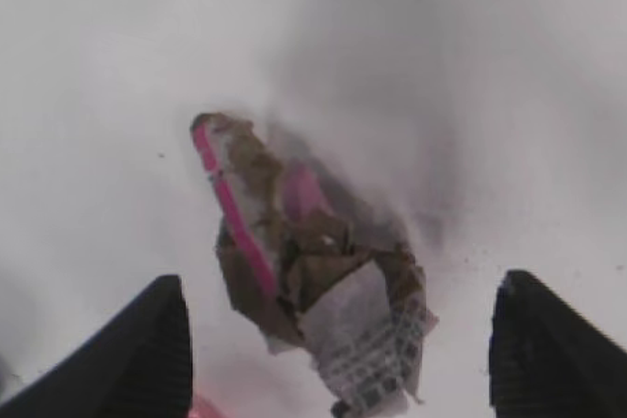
Centering the claw on the paper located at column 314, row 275 means moving it 0.004 m left and 0.005 m up.
